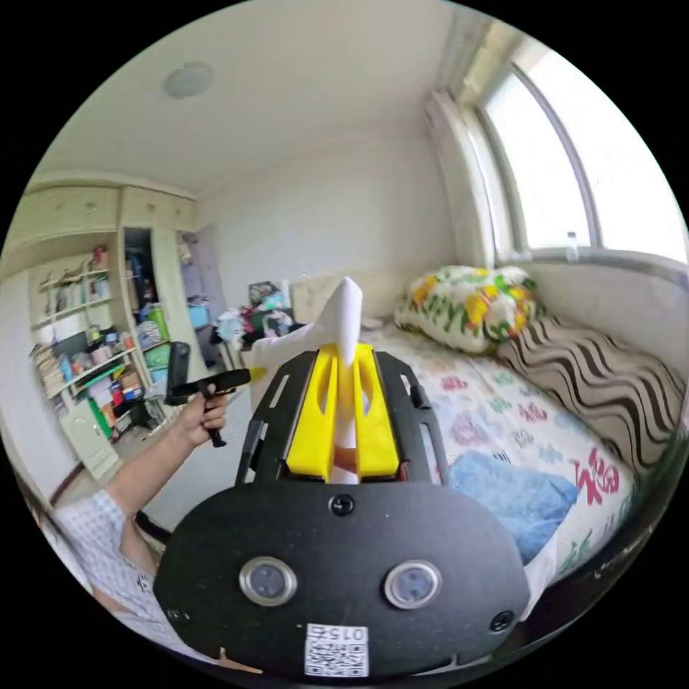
| the spot at (348, 175) → the spot at (415, 196) length (m) | 0.80 |
| depth at the spot at (315, 180) (m) | 1.89 |
| measured distance the spot at (315, 180) to the spot at (414, 254) (m) | 1.49 |
| depth of the spot at (347, 230) (m) | 2.07 |
| distance from the spot at (347, 230) to the spot at (406, 193) (m) | 0.81 |
| measured depth of the spot at (414, 254) (m) | 2.00 |
| distance camera to the spot at (406, 193) (m) | 1.77 |
